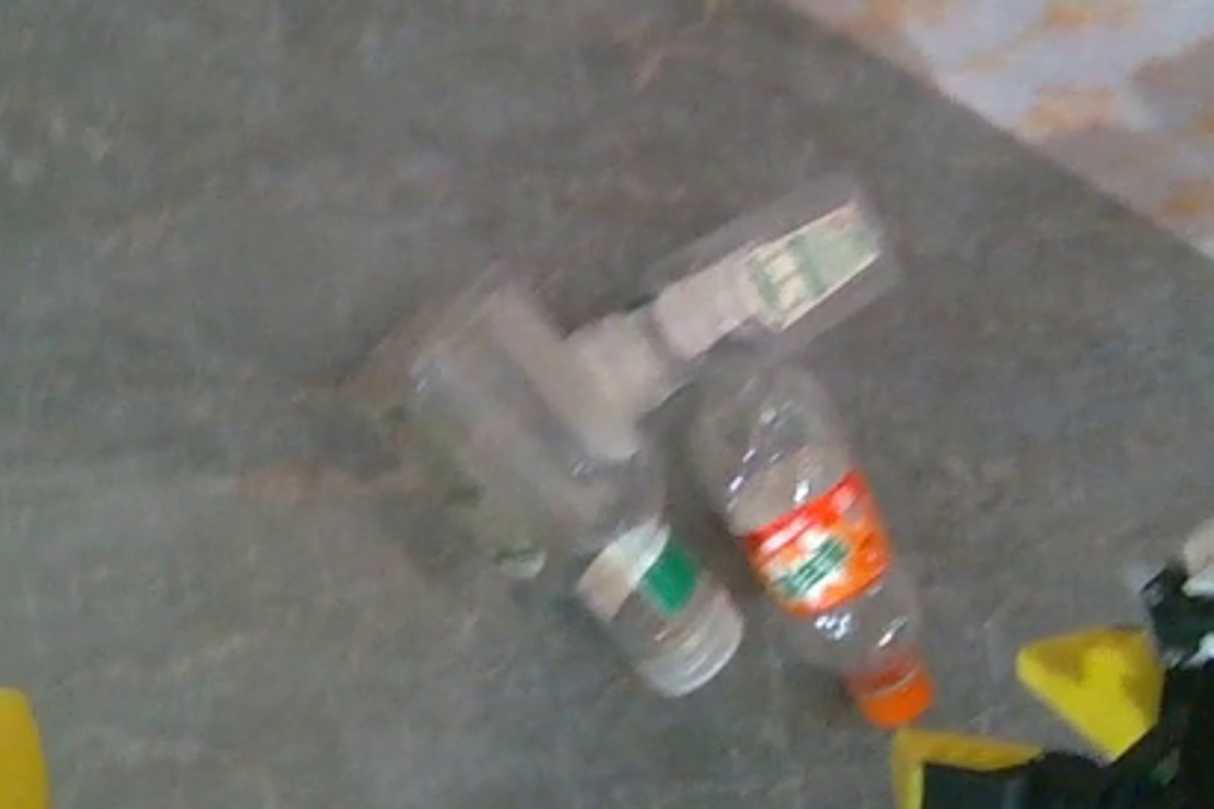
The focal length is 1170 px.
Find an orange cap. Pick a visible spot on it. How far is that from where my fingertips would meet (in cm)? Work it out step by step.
Where the fingertips would meet: pixel (607, 715), depth ≈ 9.4 cm
Orange cap: pixel (892, 694), depth ≈ 47.5 cm
Ahead = object depth - fingertip depth = 47.5 - 9.4 = 38.1 cm
Right of the fingertips ≈ 12.2 cm
Down from the fingertips ≈ 13.3 cm
Total distance = sqrt(ahead^2 + right^2 + down^2) = sqrt(38.1^2 + 12.2^2 + 13.3^2) = 42.2 cm
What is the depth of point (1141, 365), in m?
0.717
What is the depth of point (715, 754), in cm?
45.1
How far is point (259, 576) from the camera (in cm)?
36.9
